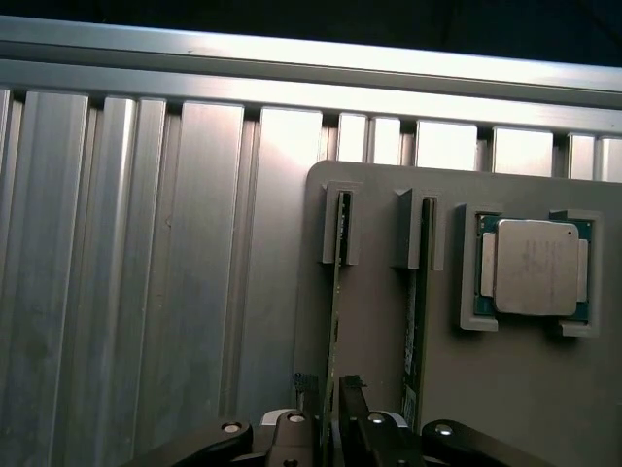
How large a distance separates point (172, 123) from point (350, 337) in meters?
0.139

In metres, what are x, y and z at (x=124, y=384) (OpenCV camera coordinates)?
(-0.090, 0.072, 0.185)

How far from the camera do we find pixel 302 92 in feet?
0.639

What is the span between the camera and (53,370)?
0.184m

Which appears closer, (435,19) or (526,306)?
(526,306)

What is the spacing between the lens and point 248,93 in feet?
0.636

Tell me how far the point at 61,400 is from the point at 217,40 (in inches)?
7.66

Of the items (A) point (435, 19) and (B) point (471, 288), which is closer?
(B) point (471, 288)

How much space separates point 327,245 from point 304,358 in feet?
0.193

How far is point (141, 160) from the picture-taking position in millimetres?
191

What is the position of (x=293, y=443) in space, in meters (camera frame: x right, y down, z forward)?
(-0.004, 0.050, 0.093)

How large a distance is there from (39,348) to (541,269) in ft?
0.787

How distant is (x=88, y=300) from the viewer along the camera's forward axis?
187 millimetres

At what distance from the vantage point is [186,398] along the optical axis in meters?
0.185

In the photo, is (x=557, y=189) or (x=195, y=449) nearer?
(x=195, y=449)

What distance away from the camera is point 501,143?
19.5 centimetres

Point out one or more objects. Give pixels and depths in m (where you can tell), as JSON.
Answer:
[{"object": "grey holder", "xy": [380, 321], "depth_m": 0.182}, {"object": "ram", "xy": [337, 291]}]

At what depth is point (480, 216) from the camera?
175 mm
